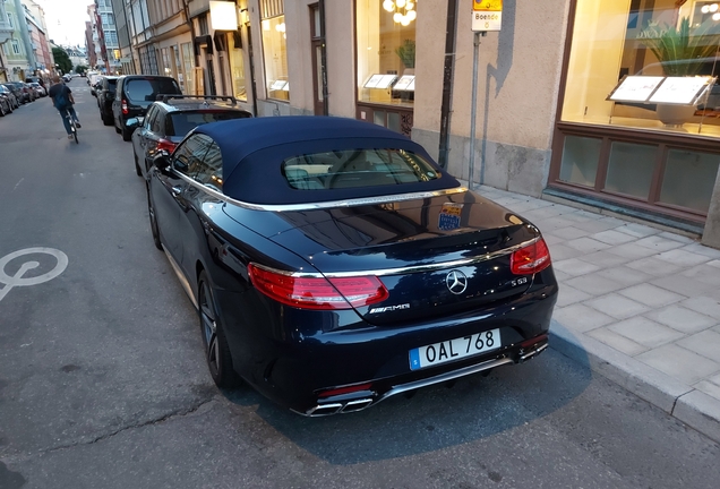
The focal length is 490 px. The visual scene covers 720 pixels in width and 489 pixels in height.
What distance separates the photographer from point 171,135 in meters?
7.16

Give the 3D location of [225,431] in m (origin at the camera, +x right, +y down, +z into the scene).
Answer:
(-0.75, 1.05, 2.76)

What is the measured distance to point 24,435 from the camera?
275 cm

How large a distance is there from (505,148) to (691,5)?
8.87 feet

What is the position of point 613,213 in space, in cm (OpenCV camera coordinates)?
(315, -39, 614)

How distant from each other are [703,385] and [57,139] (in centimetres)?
1753

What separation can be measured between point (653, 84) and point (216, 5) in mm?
16488

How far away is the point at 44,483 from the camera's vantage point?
2.40 metres

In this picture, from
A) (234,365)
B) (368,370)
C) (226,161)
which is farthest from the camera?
(226,161)

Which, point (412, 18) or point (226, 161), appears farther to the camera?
point (412, 18)

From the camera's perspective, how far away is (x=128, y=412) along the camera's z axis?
116 inches

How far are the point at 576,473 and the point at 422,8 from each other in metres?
7.99

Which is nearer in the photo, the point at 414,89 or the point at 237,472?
the point at 237,472

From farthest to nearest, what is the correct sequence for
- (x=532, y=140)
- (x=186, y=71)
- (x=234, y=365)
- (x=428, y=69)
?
(x=186, y=71) → (x=428, y=69) → (x=532, y=140) → (x=234, y=365)

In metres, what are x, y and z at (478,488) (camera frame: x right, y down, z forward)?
(0.57, 1.17, 2.35)

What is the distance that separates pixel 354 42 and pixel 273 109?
598 cm

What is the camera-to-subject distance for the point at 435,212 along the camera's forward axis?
287cm

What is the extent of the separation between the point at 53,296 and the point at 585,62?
270 inches

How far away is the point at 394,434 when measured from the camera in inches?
107

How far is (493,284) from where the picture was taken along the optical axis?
2.52 m

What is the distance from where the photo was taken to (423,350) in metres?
2.40

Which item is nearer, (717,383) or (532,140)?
(717,383)

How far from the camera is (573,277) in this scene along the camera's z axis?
450 centimetres
